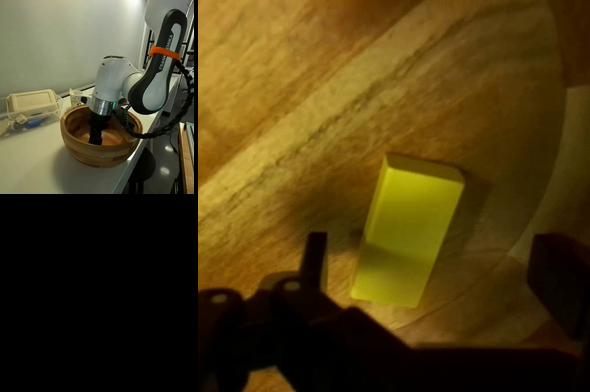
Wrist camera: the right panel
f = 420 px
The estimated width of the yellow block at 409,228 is 30mm.
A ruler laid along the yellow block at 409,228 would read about 61mm.
